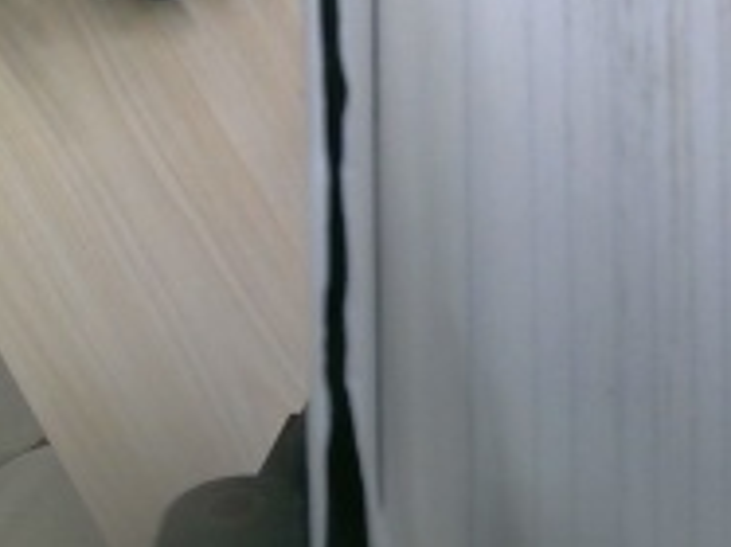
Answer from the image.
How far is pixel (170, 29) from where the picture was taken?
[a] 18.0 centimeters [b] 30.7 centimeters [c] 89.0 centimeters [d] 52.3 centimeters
b
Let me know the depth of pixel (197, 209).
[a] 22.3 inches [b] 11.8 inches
b
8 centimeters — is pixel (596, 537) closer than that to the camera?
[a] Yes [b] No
a
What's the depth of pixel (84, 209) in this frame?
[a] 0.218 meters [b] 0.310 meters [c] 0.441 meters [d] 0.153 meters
b
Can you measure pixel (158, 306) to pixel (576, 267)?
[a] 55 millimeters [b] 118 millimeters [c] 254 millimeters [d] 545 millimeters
c
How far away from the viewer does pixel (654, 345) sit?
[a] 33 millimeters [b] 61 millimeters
b
